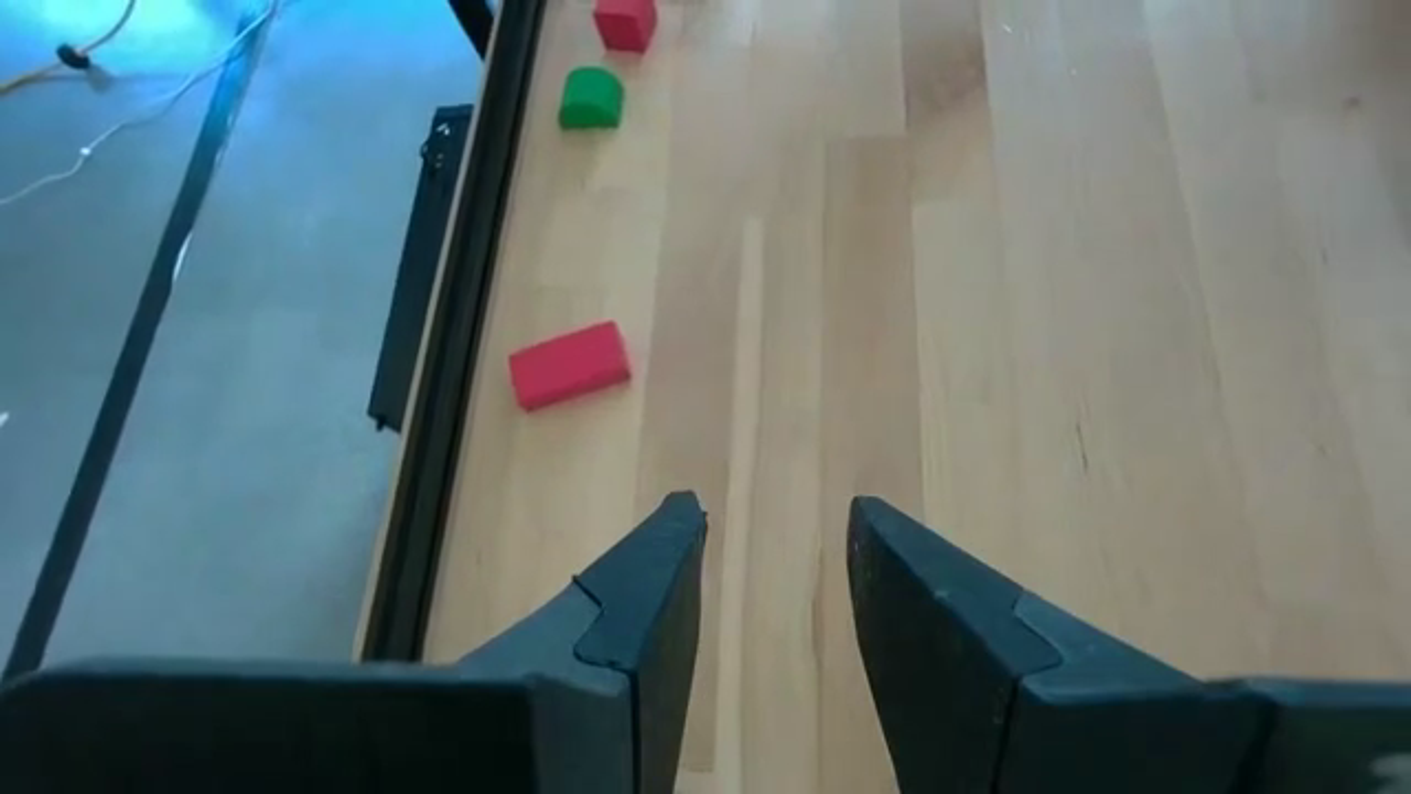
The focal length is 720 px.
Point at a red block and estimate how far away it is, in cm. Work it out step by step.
Location: (569, 365)
Edges: (514, 384), (624, 347)
Size in the image = sqrt((624 - 514)^2 + (384 - 347)^2) = 116 px
Actual size: about 6.2 cm
Depth = focal length * actual size / size in the image = 720 * 6.2 / 116 = 38.5 cm
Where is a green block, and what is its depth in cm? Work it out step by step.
Location: (589, 111)
Edges: (563, 97), (622, 97)
Size in the image = 622 - 563 = 59 px
Actual size: about 3.7 cm
Depth = focal length * actual size / size in the image = 720 * 3.7 / 59 = 45.2 cm
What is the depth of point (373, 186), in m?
1.592
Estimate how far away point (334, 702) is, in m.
0.035
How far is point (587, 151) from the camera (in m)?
0.447
